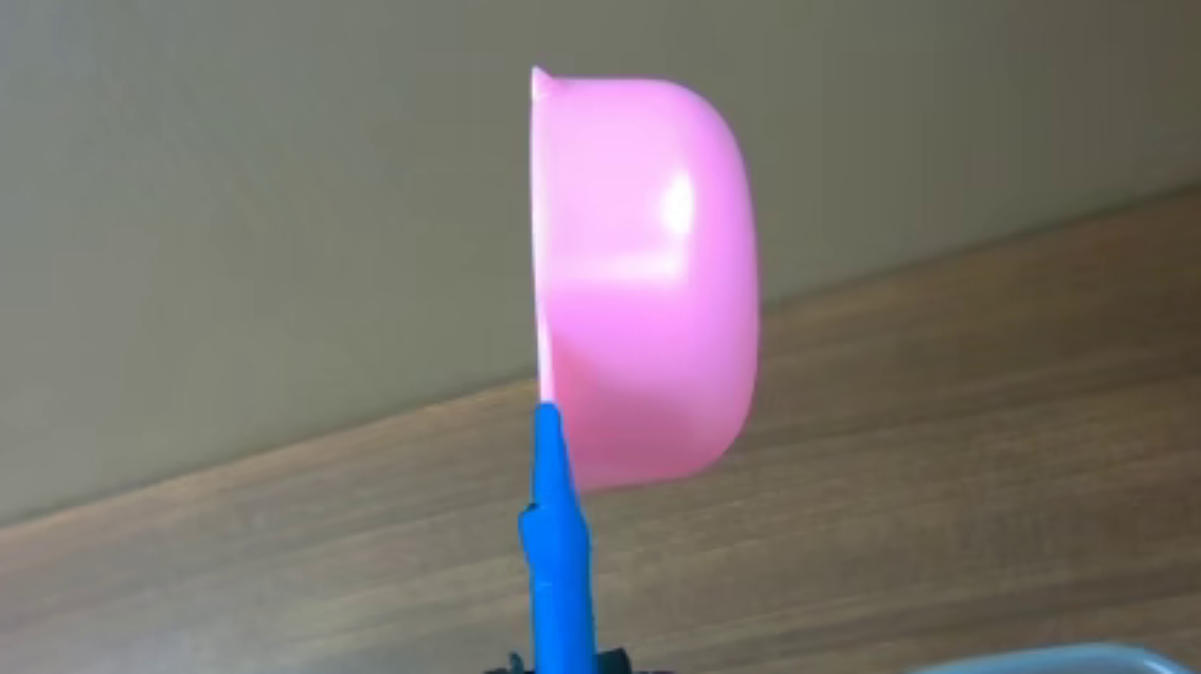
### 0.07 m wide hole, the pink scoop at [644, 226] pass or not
Yes.

